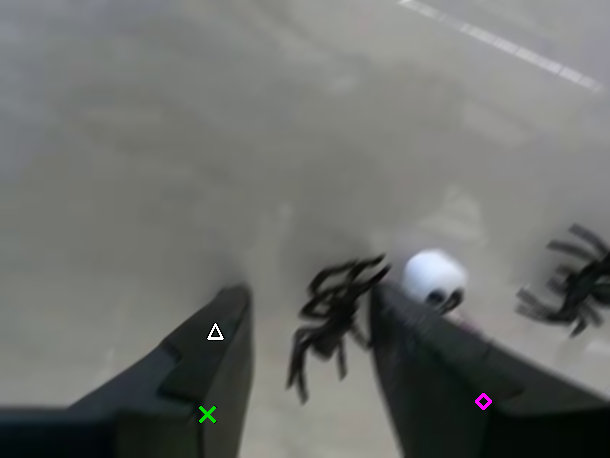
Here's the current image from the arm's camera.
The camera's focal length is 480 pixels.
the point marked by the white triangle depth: 3.1 inches
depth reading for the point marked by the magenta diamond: 2.5 inches
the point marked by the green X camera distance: 2.4 inches
